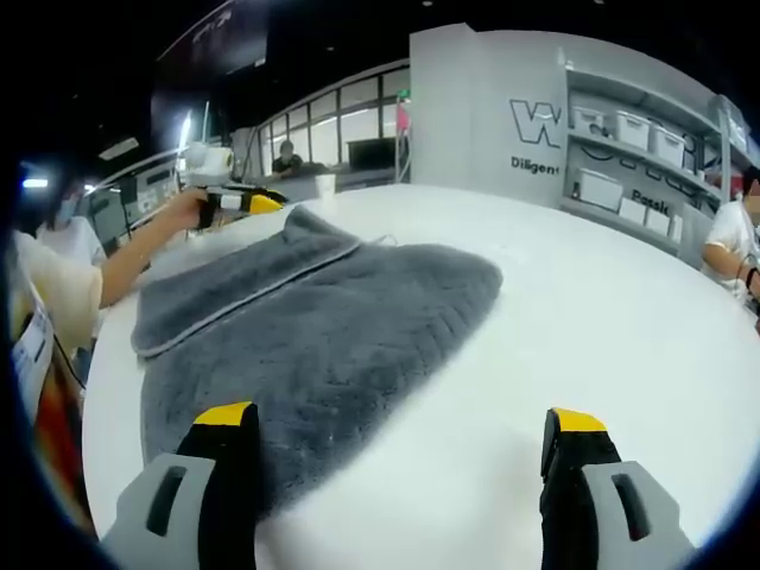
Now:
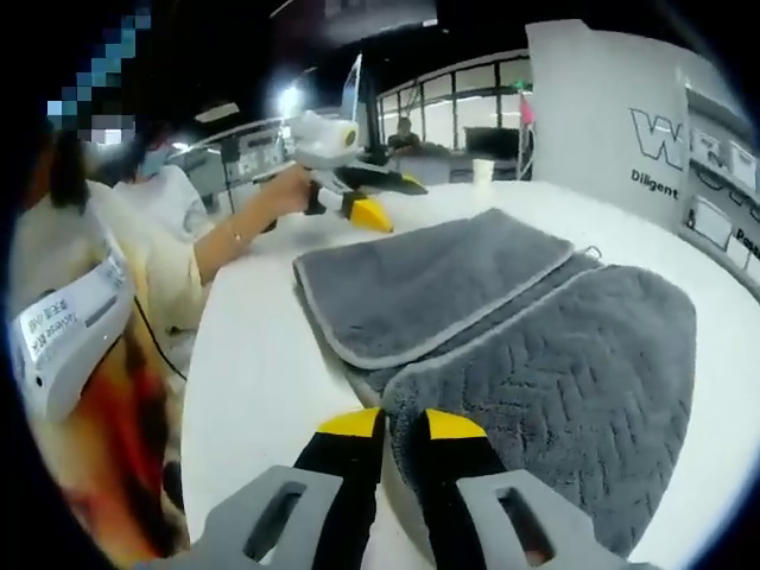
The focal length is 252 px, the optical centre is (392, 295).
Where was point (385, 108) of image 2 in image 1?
[274, 131]
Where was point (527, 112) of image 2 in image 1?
[404, 119]
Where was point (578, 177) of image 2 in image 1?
[457, 173]
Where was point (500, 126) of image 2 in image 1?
[382, 136]
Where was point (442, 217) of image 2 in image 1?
[260, 239]
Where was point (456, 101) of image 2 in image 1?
[340, 117]
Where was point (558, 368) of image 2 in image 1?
[258, 337]
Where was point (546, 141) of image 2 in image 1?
[423, 145]
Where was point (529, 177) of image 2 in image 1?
[404, 181]
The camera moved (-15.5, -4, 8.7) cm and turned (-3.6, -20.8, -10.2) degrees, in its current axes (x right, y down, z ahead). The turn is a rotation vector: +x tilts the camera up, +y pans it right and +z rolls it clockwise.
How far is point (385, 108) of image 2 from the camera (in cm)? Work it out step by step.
Match in image 1: (274, 131)
Lens distortion: too large to triangulate
Depth ≈ 498.3 cm
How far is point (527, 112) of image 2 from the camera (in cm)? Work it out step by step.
Match in image 1: (404, 119)
Lens distortion: too large to triangulate
Depth ≈ 176.2 cm
